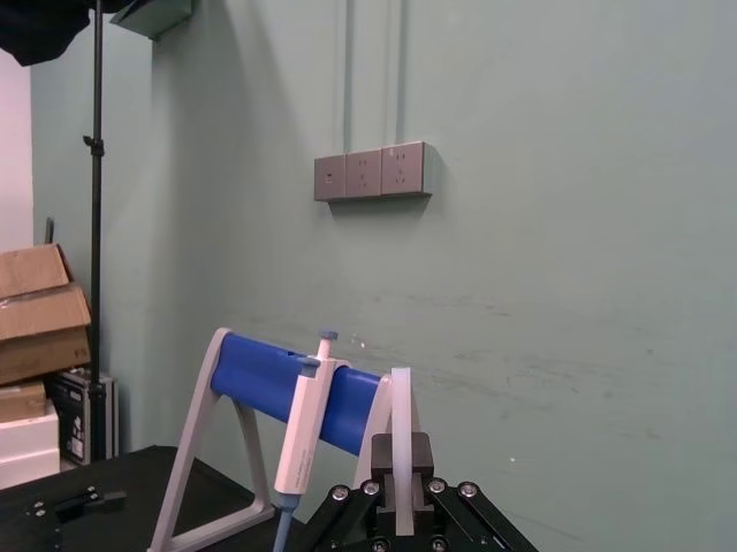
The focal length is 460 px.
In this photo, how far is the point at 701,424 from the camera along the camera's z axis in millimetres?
561

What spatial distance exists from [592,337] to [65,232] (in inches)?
83.49

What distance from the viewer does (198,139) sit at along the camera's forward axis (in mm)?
1248

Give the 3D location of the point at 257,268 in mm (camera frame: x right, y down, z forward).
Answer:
(-279, -36, 1096)

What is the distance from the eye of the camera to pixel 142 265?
146.4 centimetres

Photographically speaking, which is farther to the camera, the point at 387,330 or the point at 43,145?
the point at 43,145

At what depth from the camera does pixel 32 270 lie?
152.8 cm

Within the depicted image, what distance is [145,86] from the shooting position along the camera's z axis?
143.3 centimetres

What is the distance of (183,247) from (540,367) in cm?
103.9

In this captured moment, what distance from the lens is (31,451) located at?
4.685ft

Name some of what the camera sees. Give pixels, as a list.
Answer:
- stirring rod (400, 415)

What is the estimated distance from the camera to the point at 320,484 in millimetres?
962

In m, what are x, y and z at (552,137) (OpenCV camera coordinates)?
(0.265, -0.216, 0.667)

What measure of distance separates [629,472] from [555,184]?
0.415 m

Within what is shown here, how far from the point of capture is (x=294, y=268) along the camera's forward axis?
101.3cm

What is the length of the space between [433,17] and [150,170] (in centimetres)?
103.9

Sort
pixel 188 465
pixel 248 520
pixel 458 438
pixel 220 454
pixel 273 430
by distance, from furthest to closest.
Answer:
1. pixel 220 454
2. pixel 273 430
3. pixel 458 438
4. pixel 248 520
5. pixel 188 465

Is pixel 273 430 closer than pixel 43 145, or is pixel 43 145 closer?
pixel 273 430
